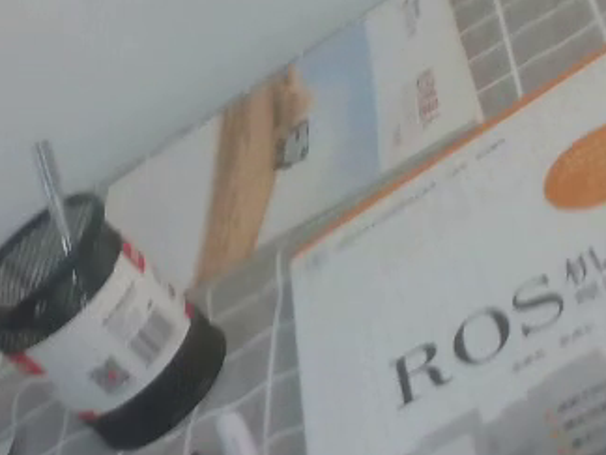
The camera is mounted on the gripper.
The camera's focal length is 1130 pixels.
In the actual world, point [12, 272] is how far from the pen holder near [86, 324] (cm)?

5.2

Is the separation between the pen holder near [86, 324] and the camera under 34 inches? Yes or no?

Yes.

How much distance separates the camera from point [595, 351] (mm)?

372

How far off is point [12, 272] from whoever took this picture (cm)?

53.4

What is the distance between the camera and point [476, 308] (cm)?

42.9

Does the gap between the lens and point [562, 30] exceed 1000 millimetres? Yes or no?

No.

